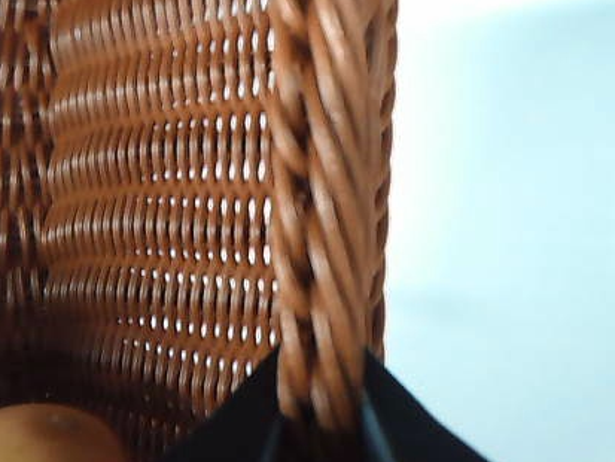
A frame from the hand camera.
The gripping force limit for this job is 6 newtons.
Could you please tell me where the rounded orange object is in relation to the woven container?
Inside the woven container

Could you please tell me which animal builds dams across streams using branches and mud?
Beavers build dams across streams using branches and mud.

Determine the distance from pixel (277, 90) to the point seen at (160, 172). Measure in millimetres.
about 114 millimeters

Which object, pixel (277, 90) or pixel (128, 121), has more distance to the camera?
pixel (128, 121)

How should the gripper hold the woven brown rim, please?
Grip the braided rim firmly but gently so the weave isn't crushed or bent.

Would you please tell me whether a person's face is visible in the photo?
No, there is no face visible in the photo.

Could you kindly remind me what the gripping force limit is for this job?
6 newtons

How far into the scene is the point seen at (160, 172), counting from the camera? Measure in millimetres.
about 214 millimeters

